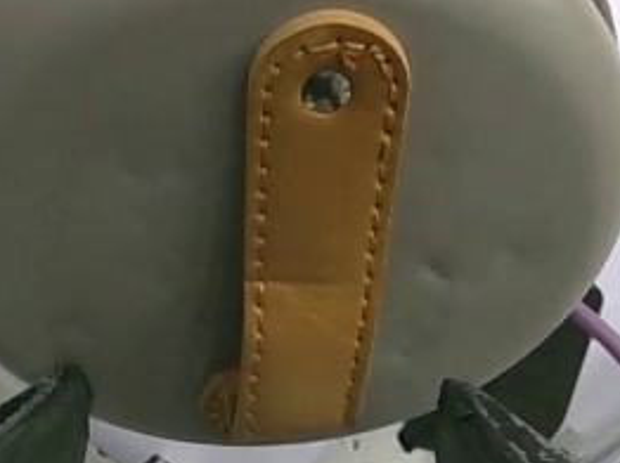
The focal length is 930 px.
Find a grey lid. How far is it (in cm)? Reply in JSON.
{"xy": [95, 22], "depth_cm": 10.1}
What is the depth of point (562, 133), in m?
0.12
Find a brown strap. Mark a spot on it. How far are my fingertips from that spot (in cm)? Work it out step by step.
Where the fingertips would meet: at (258, 397), depth ≈ 14.9 cm
Brown strap: at (327, 93), depth ≈ 10.7 cm
Forward = object depth - fingertip depth = 10.7 - 14.9 = -4.2 cm
Right of the fingertips ≈ 1.0 cm
Down from the fingertips ≈ -4.0 cm
Total distance = √(forward² + right² + down²) = √((-4.2)² + 1.0² + (-4.0)²) = 5.9 cm
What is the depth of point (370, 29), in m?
0.10
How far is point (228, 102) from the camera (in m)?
0.11
